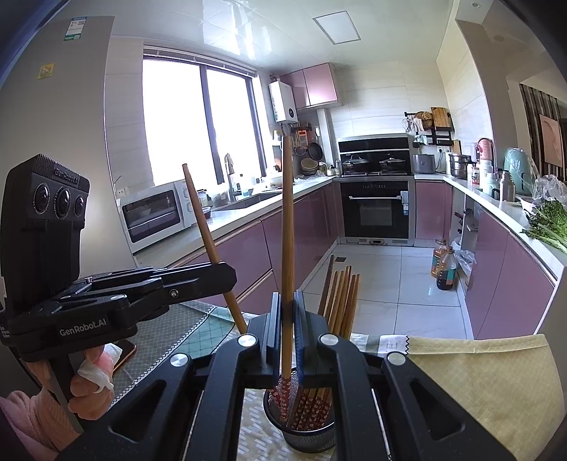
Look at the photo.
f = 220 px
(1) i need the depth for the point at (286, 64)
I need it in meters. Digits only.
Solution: 1.907
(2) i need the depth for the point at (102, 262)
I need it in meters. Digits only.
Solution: 0.426
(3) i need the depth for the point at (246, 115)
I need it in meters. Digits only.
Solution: 2.050
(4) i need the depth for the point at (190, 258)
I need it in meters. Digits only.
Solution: 0.796
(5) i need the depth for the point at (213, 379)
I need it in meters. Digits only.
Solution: 0.056
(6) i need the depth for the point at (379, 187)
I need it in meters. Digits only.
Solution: 2.048
